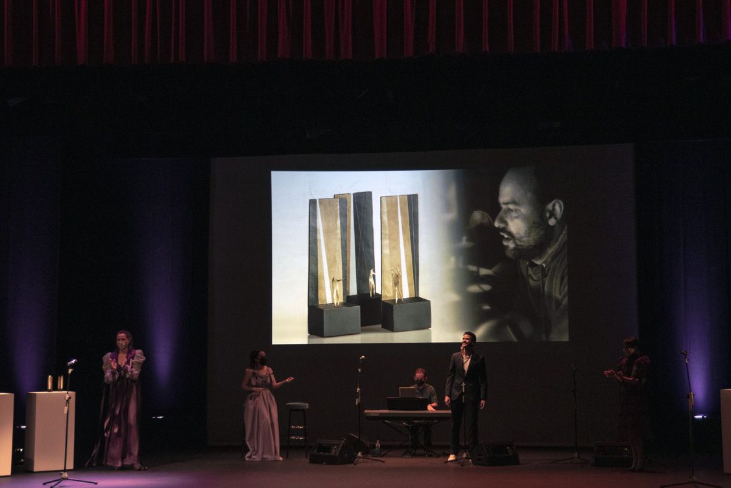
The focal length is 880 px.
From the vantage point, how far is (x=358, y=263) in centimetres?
1113

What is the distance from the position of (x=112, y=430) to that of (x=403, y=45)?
4913 millimetres

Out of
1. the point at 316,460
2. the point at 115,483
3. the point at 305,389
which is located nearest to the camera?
the point at 115,483

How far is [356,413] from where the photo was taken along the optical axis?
1132 centimetres

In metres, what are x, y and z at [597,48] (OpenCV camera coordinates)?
(2.10, -1.77, 7.92)

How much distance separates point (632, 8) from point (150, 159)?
20.9 feet

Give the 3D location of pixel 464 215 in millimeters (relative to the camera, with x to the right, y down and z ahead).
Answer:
(1267, -368, 11176)

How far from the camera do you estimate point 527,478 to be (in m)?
8.14

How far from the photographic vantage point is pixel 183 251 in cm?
1144

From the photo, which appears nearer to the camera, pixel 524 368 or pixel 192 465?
pixel 192 465

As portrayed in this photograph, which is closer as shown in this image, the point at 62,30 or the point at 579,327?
the point at 62,30

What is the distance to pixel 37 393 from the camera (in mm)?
9032

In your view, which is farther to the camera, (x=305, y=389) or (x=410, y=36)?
(x=305, y=389)

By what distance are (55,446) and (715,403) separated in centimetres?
763

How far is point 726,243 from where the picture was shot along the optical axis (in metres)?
10.8

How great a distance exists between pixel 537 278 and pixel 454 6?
4158 mm

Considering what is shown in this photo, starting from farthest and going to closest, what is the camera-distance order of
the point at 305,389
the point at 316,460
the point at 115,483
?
the point at 305,389
the point at 316,460
the point at 115,483

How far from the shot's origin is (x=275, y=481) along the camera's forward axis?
26.4ft

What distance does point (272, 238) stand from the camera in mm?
11373

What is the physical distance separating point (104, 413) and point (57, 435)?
33.4 inches

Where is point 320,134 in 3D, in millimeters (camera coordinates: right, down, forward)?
(-570, -1380, 11011)

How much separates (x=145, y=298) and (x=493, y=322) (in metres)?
4.45

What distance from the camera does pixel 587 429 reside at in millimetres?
10916
